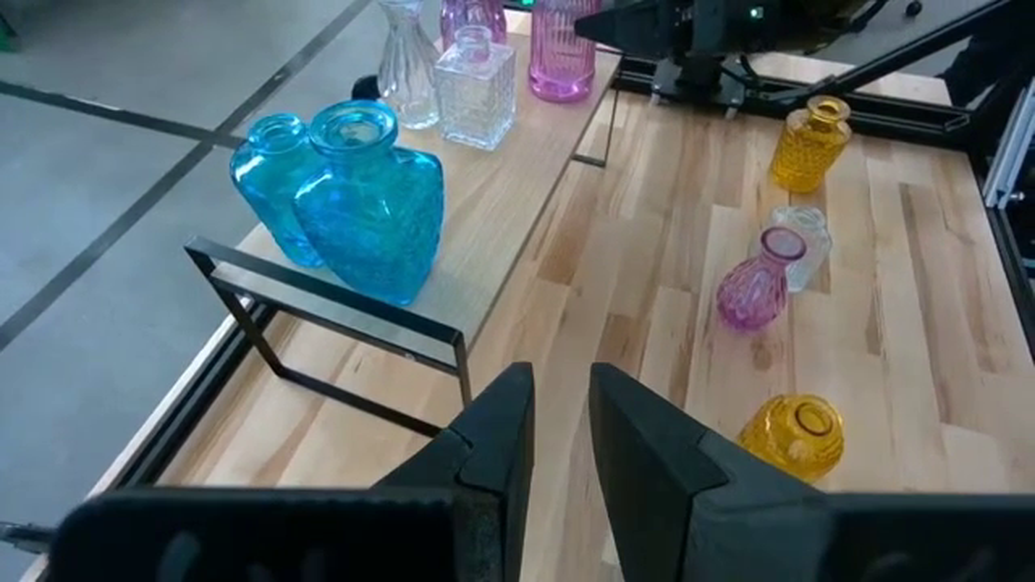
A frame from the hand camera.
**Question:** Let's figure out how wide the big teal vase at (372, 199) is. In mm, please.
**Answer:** roughly 80 mm

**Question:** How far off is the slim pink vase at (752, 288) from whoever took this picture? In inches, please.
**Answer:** roughly 18.7 in

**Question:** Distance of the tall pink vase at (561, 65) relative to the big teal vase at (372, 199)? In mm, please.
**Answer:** roughly 271 mm

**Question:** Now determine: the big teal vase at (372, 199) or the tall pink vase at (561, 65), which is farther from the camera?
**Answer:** the tall pink vase

